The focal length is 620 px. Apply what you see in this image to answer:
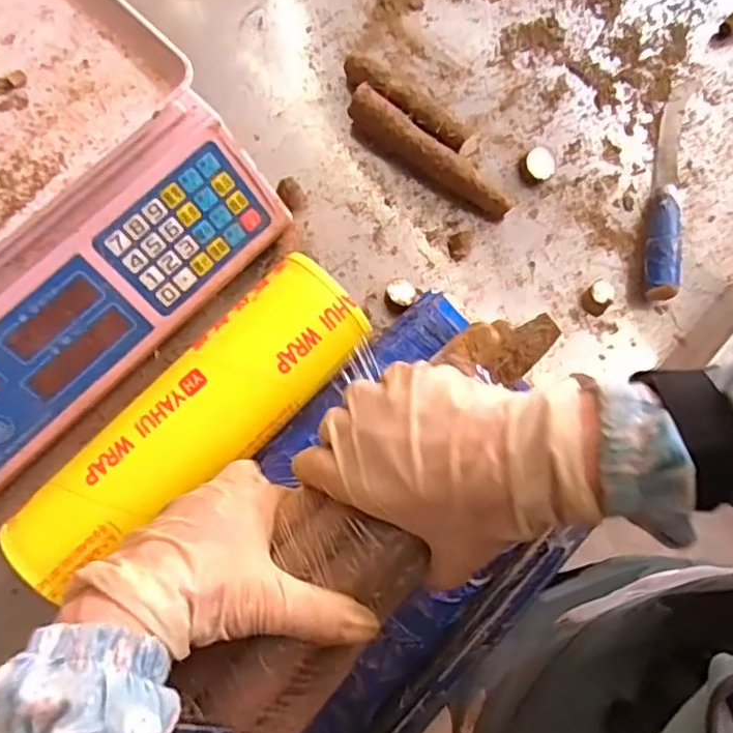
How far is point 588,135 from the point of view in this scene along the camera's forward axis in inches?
21.25

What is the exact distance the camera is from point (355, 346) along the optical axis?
437mm

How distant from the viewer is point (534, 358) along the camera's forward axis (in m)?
0.377

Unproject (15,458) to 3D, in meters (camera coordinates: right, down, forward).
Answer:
(-0.254, 0.066, 0.448)

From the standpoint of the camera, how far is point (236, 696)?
31.3 cm

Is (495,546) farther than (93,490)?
No

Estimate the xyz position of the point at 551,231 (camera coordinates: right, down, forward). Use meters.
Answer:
(0.156, -0.114, 0.519)

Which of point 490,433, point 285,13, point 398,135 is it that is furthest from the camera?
point 285,13

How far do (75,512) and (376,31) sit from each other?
18.82 inches

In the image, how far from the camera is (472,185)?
0.504 meters

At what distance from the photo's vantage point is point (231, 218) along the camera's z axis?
471 millimetres

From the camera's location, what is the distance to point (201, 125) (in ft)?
1.448

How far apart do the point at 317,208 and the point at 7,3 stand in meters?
0.257

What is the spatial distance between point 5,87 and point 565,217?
1.406ft

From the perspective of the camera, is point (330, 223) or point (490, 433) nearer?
point (490, 433)

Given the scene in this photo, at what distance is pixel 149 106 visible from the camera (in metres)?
0.409

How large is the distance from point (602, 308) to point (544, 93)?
207mm

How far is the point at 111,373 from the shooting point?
18.14 inches

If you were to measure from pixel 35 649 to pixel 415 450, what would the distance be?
18.4cm

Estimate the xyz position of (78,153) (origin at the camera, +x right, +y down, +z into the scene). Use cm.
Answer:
(-18.6, -13.7, 39.8)

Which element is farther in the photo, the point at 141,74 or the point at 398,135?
the point at 398,135

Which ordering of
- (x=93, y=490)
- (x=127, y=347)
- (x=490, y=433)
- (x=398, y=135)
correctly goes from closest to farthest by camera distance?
(x=490, y=433) → (x=93, y=490) → (x=127, y=347) → (x=398, y=135)

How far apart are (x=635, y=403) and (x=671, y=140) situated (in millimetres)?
376
